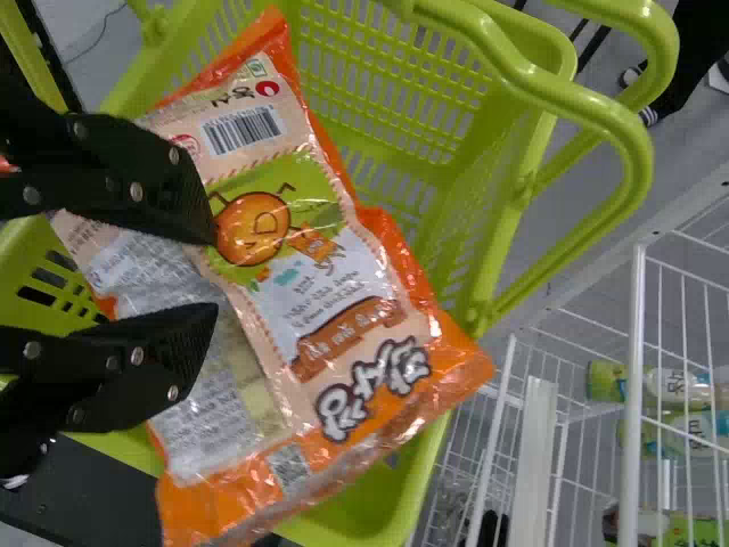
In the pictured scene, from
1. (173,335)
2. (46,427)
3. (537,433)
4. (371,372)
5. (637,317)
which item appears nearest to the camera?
(46,427)

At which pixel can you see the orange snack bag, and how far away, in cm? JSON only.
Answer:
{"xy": [308, 285], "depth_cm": 20.0}

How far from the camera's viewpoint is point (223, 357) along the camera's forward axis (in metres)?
0.199

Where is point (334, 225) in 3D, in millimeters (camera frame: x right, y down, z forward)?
(-17, -22, 212)

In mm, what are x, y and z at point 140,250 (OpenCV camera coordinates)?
(-103, -9, 201)

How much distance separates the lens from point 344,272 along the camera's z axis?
20.3cm

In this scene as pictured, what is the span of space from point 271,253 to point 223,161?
4.6 centimetres

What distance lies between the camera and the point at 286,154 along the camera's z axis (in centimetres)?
21.0

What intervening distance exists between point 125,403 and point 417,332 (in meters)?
0.121

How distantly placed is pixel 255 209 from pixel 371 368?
88 millimetres

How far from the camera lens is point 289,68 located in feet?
0.747

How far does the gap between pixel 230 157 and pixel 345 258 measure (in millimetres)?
68

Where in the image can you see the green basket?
(387, 68)

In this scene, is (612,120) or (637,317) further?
(637,317)

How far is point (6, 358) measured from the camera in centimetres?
9.0

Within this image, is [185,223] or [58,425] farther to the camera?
[185,223]

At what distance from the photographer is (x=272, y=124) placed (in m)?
0.211

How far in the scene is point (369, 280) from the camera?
20.4 centimetres

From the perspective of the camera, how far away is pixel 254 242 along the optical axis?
0.661ft
